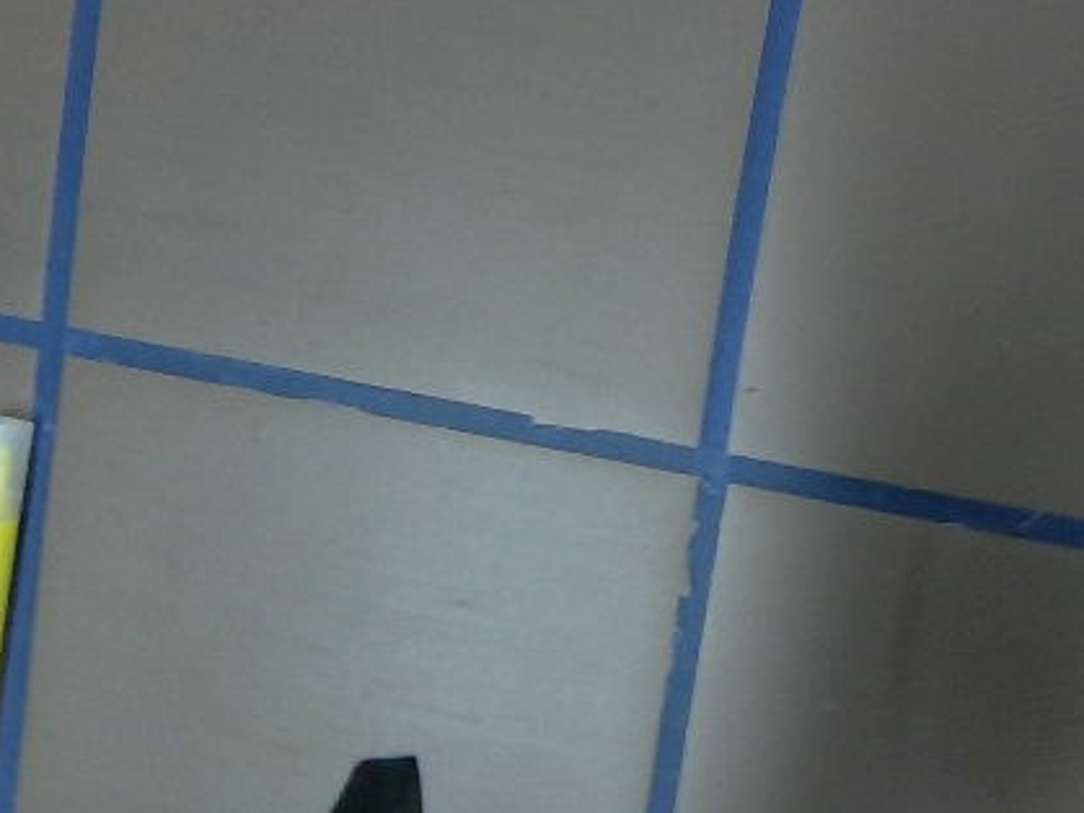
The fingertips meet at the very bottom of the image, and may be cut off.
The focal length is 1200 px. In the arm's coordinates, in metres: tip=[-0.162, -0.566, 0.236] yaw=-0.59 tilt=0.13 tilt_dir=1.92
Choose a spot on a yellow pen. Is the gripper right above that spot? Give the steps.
Yellow pen: pixel (3, 444)
Where the gripper would land: (808, 489)
Gap right in the picture ≈ -0.285 m
Gap up in the picture ≈ 0.019 m
Picture right, in the arm's axes = (cos(yaw), sin(yaw)) = (cos(-0.59), sin(-0.59)) = (0.831, -0.556)
Picture up, in the arm's axes = (-sin(yaw), cos(yaw)) = (0.556, 0.831)
Move = gap right * picture right + gap up * picture up = -0.285 * (0.831, -0.556) + 0.019 * (0.556, 0.831) = (-0.226, 0.174) m
Goal = tip + move = (-0.162, -0.566) + (-0.226, 0.174) = (-0.388, -0.392) m
Distance to move = sqrt((-0.226)^2 + 0.174^2) = 0.285 m
Lined up (within 0.02 m)? 0.285 >= 0.02, so no
